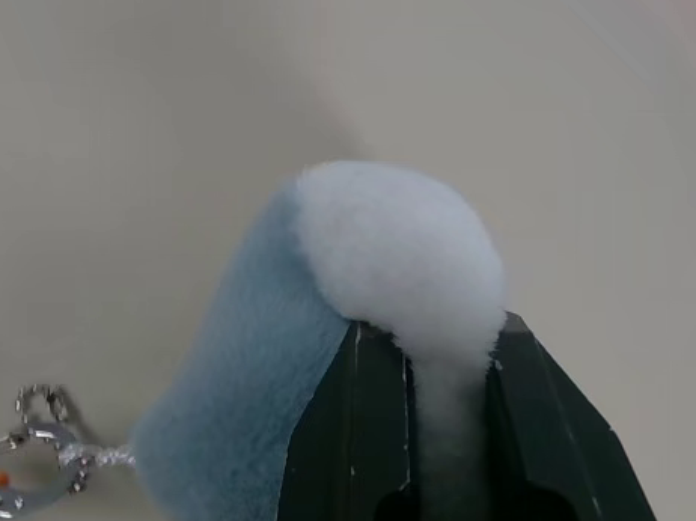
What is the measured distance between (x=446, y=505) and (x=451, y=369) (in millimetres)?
16

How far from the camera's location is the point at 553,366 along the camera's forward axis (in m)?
0.075

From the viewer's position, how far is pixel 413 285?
80mm

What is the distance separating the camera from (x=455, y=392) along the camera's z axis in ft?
0.244

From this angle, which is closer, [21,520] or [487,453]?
[487,453]

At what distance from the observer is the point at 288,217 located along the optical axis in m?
0.098

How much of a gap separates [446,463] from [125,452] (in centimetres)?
6.6

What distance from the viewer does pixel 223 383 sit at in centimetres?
9.4

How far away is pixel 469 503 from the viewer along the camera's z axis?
0.070 meters

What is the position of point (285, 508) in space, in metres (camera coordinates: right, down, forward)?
(-0.006, 0.025, 0.060)

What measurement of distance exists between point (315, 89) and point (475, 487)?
137mm

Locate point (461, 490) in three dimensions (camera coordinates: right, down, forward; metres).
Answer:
(0.014, 0.028, 0.071)

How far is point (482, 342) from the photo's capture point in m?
0.077

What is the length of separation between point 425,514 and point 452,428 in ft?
0.035

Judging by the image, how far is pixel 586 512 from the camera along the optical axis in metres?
0.059

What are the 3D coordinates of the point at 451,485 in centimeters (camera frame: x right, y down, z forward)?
(1.2, 2.7, 7.1)

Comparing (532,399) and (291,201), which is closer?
(532,399)

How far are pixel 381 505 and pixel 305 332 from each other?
3.5 cm

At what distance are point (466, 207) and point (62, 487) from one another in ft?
0.286

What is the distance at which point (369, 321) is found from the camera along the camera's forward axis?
8.2 centimetres

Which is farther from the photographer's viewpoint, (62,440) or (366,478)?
(62,440)
